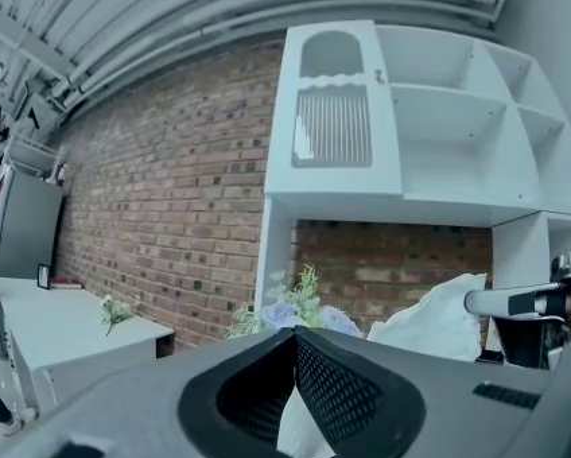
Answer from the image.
Along the viewing direction, how far away is point [147, 319]? In mm, please. A rough figure will do. Answer in JSON.
Answer:
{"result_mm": 834}
Of the two, point [213, 158] and point [97, 222], which is closest to the camera? Answer in JSON.
Answer:
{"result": "point [213, 158]"}
Camera-to-point [173, 159] range? In mm, please. A rough figure will do. Answer in JSON.
Answer:
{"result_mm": 962}
Determine whether point [146, 131] or point [143, 251] is closer to the camera. Answer in JSON.
Answer:
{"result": "point [143, 251]"}
Checking: how far is point [143, 251] from point [97, 222]? In mm, please. A rough figure will do. Answer in JSON.
Answer:
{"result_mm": 574}
How far off is point [326, 209] from whoever took this picture? In mm, please. A rough figure will do. Answer in JSON.
Answer:
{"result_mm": 541}
Not the pixel distance, the real one: how far is point [146, 131] from point [326, 209]? In mm, please. A rough figure will do. Answer in JSON.
Answer:
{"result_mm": 1278}
